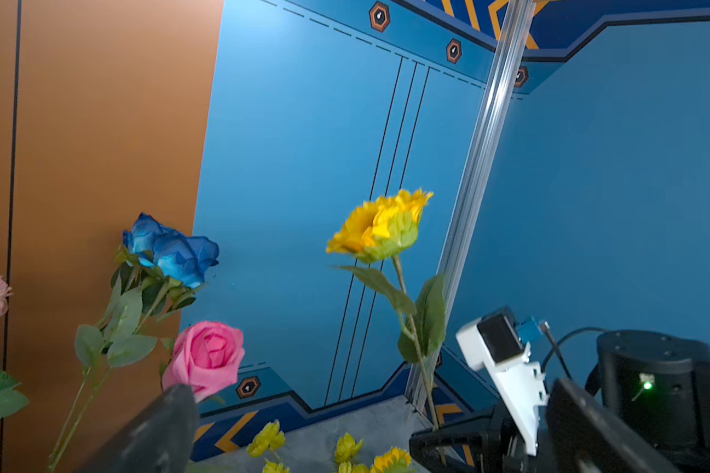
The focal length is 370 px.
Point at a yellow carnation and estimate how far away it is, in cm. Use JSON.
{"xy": [380, 229], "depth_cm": 29.2}
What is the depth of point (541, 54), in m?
0.765
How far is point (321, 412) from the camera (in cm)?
81.9
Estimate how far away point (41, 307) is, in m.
0.480
